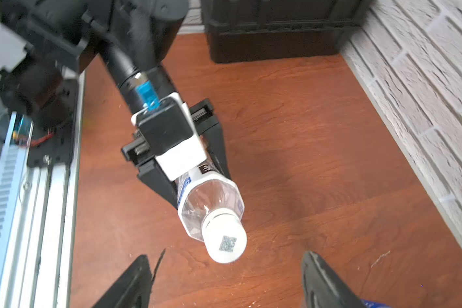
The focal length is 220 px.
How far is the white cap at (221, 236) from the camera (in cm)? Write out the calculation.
Physical size ~ 2.9 cm
Opposite edges: (204, 242), (244, 229)
Size in pixels = sqrt((244 - 204)**2 + (242 - 229)**2) = 42 px
Distance = focal length * physical size / size in pixels = 220 * 2.9 / 42 = 15.2 cm
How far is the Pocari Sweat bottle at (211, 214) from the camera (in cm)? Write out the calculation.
Physical size ~ 4.9 cm
Opposite edges: (185, 228), (241, 199)
Size in pixels = sqrt((241 - 185)**2 + (228 - 199)**2) = 63 px
Distance = focal length * physical size / size in pixels = 220 * 4.9 / 63 = 17.1 cm
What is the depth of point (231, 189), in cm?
18.3
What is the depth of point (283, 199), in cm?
43.6
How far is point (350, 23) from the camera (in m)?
0.561
